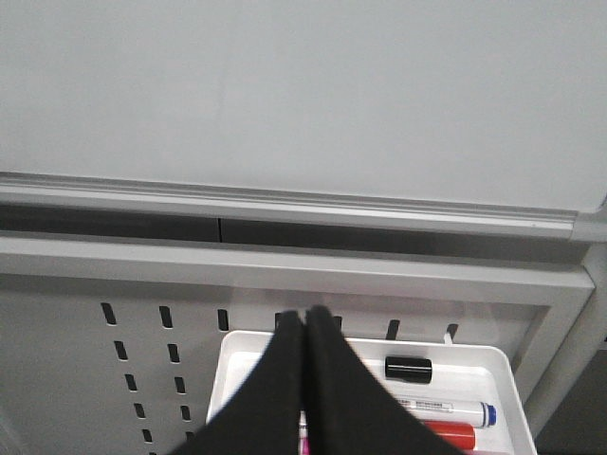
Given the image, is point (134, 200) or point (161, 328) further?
point (161, 328)

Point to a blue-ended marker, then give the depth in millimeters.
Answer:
(456, 410), 305 millimeters

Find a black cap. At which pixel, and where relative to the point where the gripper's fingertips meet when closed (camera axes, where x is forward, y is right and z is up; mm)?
(407, 368), offset (215, 71, -76)

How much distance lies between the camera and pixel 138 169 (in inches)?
9.68

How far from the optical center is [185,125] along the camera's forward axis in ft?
0.752

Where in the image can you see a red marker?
(450, 434)

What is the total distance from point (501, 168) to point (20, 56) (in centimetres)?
23.5

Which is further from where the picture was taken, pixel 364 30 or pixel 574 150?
pixel 574 150

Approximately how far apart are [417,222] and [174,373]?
23.7 cm

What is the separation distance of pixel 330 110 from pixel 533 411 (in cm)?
29.9

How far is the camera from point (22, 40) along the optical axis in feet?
0.674

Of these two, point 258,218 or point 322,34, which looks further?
point 258,218

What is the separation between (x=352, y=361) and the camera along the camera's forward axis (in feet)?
0.283

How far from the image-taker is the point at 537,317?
1.037ft

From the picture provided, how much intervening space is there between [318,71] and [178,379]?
0.915ft

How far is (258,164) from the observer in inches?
9.54

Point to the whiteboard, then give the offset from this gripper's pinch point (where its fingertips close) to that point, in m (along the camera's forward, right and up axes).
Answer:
[304,86], offset (0.099, -0.002, 0.093)

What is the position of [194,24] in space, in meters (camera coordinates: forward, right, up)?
(0.200, -0.048, 0.083)

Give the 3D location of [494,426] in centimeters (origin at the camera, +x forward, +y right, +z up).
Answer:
(30.2, 12.1, -13.4)

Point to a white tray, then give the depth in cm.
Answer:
(466,364), 33.8 cm

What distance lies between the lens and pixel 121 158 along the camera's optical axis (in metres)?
0.242

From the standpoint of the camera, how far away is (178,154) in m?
0.239
